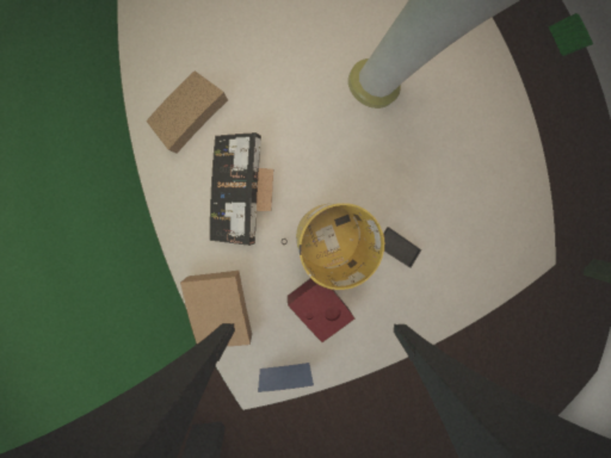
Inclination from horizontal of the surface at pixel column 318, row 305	1 deg
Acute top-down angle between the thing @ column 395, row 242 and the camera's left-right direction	32 deg
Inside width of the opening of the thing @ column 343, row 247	10 cm
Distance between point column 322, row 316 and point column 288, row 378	13 cm
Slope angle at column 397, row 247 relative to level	1 deg
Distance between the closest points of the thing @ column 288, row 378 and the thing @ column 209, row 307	8 cm
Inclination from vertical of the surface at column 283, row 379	0 deg
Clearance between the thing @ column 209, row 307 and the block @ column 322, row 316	7 cm
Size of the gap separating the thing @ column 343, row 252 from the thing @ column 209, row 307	10 cm
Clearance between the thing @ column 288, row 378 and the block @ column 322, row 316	7 cm
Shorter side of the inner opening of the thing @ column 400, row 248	3 cm
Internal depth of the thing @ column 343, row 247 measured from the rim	10 cm
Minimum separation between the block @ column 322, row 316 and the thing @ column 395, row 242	10 cm
